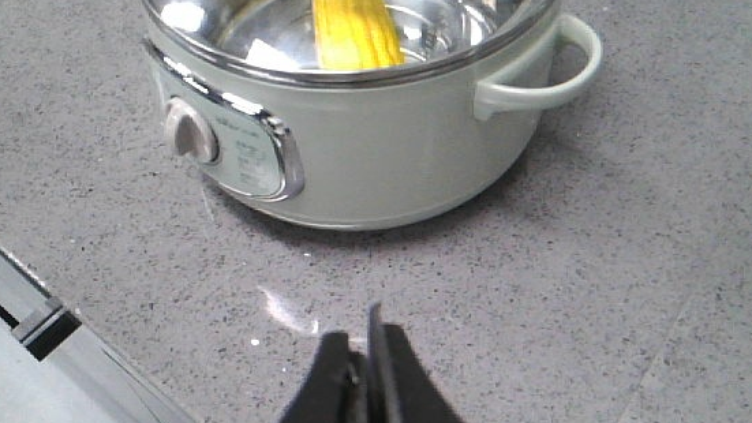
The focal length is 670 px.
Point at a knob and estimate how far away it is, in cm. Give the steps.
Position in the image: (190, 137)
Opposite edges: (167, 106), (208, 161)
Span in pixels = √((208 - 167)² + (161 - 106)²) = 69 px
Real span ≈ 3.8 cm
Depth = focal length × real span / span in pixels = 670 × 3.8 / 69 = 36.9 cm
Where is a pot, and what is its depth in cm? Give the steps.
Position in the image: (378, 148)
Opposite edges: (149, 57), (601, 57)
Span in pixels = 601 - 149 = 452 px
Real span ≈ 23.1 cm
Depth = focal length × real span / span in pixels = 670 × 23.1 / 452 = 34.2 cm
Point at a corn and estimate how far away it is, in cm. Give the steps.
Position in the image: (354, 29)
Opposite edges: (313, 11), (383, 5)
Span in pixels = √((383 - 313)² + (11 - 5)²) = 70 px
Real span ≈ 4.5 cm
Depth = focal length × real span / span in pixels = 670 × 4.5 / 70 = 43.1 cm
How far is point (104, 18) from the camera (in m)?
0.565
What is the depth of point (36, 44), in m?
0.548
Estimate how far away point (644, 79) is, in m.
0.495
